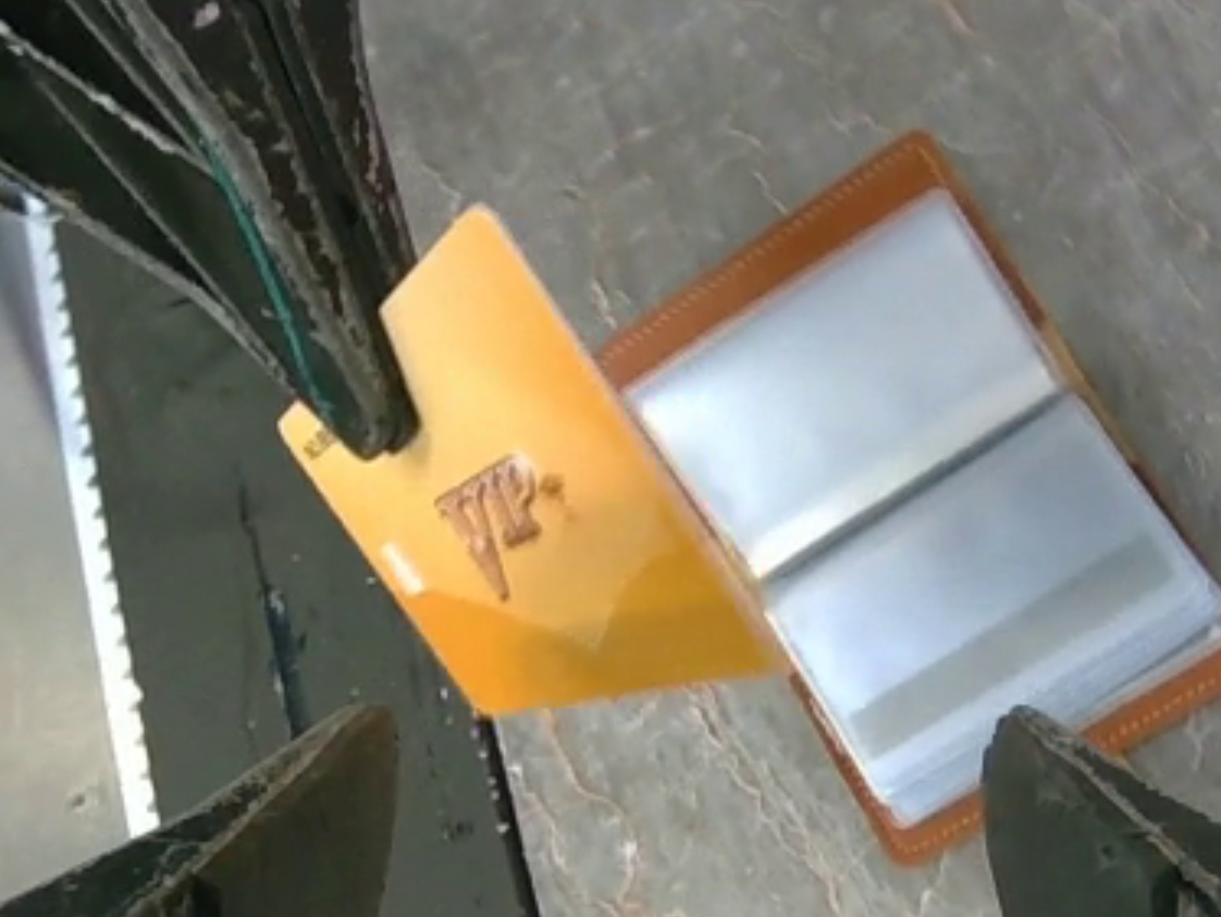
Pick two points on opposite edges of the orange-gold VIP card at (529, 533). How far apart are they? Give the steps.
Actual size ≈ 5.0 cm
Edge pixels: (383, 317), (635, 690)
Size in pixels = √((635 - 383)² + (690 - 317)²) = 450 px
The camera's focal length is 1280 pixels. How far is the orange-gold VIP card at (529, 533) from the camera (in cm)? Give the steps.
Depth = focal length · actual size / size in pixels = 1280 · 5.0 / 450 = 14.2 cm
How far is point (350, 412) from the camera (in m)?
0.149
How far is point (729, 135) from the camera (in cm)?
36.3
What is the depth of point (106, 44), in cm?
13.4
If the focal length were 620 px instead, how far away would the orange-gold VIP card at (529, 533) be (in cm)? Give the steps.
Depth = focal length · actual size / size in pixels = 620 · 5.0 / 450 = 6.9 cm
